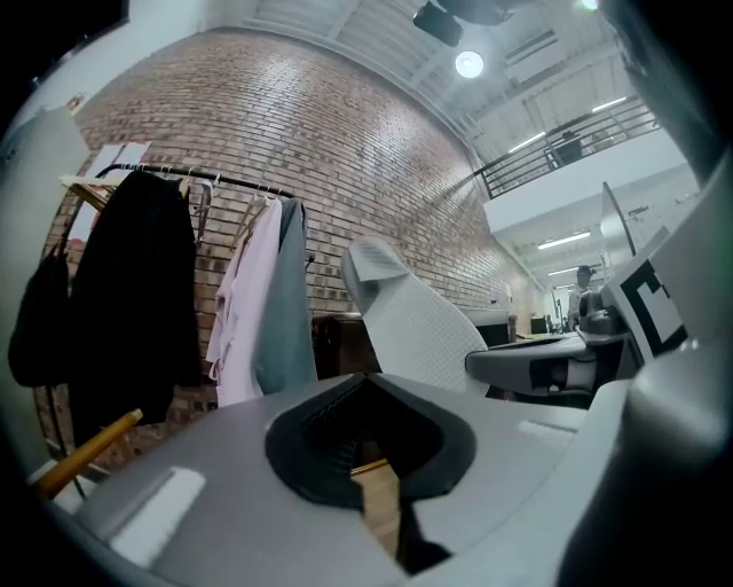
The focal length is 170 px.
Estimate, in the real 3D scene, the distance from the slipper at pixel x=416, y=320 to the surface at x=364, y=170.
~1348 mm

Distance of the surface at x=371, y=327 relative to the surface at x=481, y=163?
~4880 mm

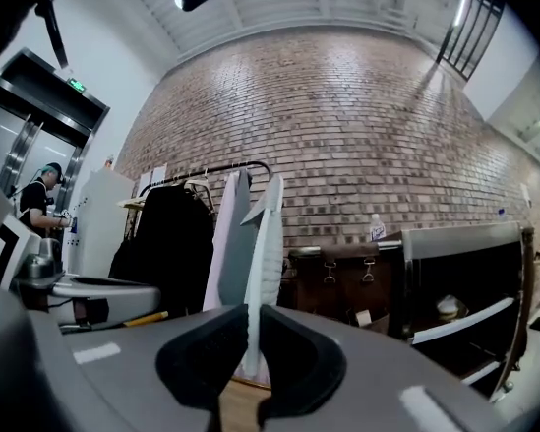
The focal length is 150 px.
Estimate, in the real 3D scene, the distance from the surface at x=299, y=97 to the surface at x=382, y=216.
~1157 mm

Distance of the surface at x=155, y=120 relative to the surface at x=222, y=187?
~1830 mm

